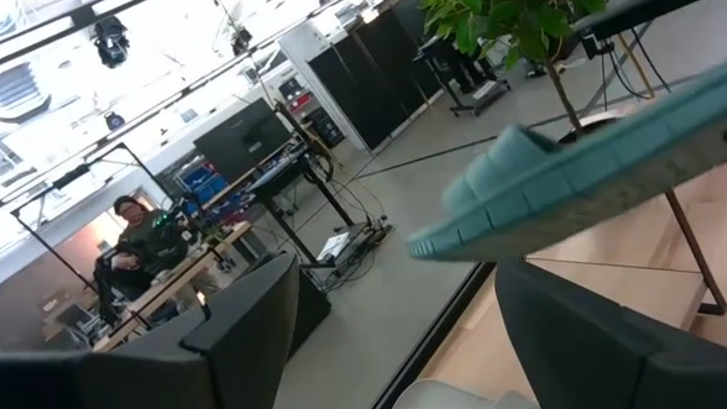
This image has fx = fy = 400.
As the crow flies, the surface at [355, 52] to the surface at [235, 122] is 2.68 meters.
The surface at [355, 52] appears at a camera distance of 5.25 meters.
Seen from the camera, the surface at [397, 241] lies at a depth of 3.17 meters.
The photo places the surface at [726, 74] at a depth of 0.18 meters.
